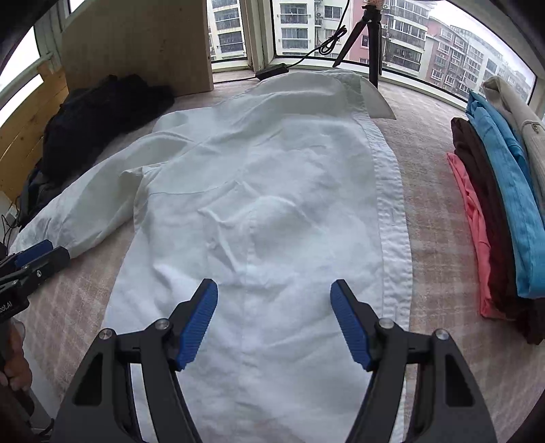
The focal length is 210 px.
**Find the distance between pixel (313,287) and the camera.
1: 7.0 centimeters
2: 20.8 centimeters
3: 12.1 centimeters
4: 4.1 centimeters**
3: 12.1 centimeters

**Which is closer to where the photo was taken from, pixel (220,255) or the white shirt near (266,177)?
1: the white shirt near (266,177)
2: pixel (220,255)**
2: pixel (220,255)

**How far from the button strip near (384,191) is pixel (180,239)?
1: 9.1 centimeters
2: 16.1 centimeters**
2: 16.1 centimeters

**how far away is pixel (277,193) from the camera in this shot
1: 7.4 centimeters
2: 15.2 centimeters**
2: 15.2 centimeters

